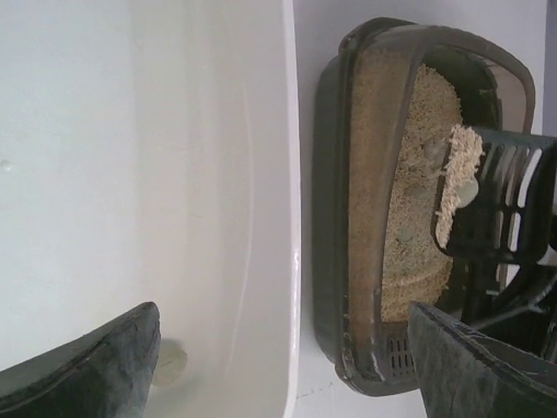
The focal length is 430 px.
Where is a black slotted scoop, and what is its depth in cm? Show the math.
Location: (502, 227)
Endpoints: (486, 259), (502, 132)
Size in pixels = √((502 - 486)² + (259 - 132)²) = 128 px
Physical size ≈ 11.1 cm
Depth = focal length · physical size / size in pixels = 430 · 11.1 / 128 = 37.3 cm
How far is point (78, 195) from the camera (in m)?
0.292
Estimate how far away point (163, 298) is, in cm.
33.5
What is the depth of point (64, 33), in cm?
27.9
